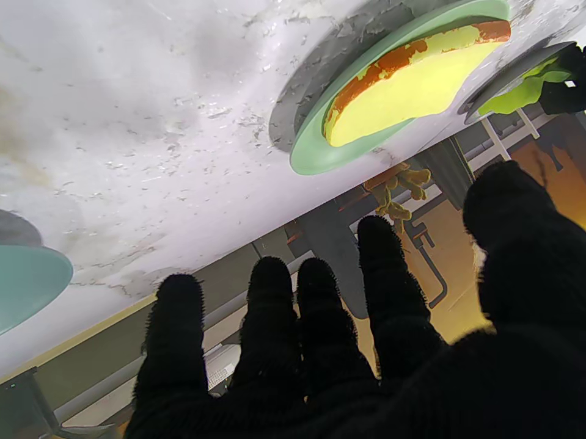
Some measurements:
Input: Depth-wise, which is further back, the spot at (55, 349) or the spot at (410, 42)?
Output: The spot at (55, 349).
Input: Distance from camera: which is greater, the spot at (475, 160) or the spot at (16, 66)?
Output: The spot at (475, 160).
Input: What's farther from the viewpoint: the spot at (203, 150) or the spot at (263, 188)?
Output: The spot at (263, 188).
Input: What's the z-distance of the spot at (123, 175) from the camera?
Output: 18.3cm.
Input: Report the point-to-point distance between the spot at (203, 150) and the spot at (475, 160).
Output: 74.4cm.
